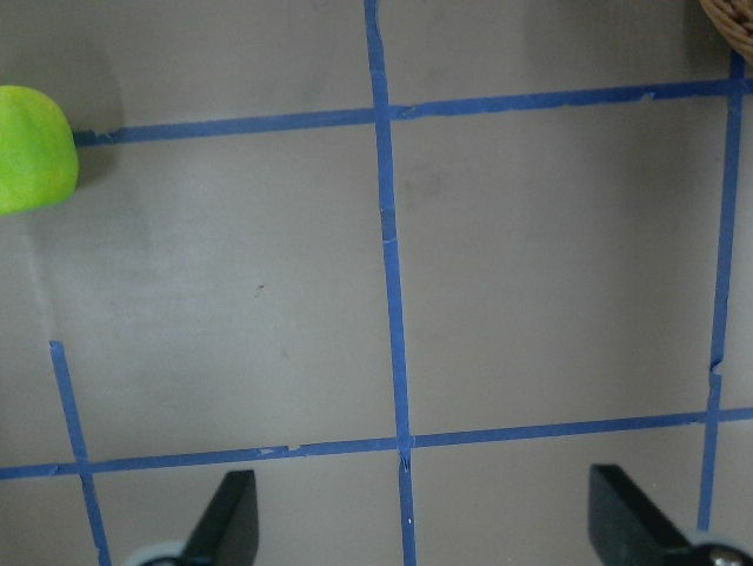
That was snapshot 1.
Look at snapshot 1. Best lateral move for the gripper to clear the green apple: right.
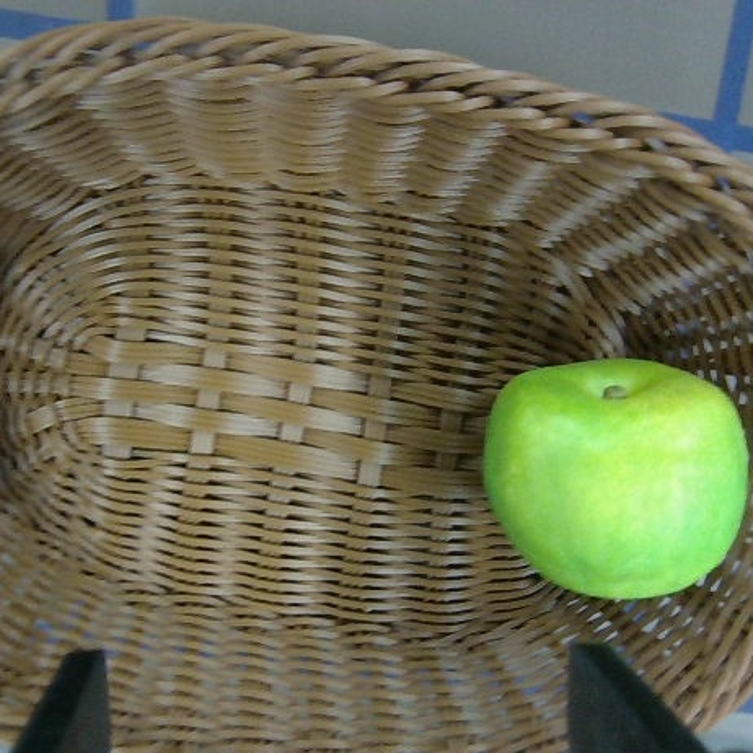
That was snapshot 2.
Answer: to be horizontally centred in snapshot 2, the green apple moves left.
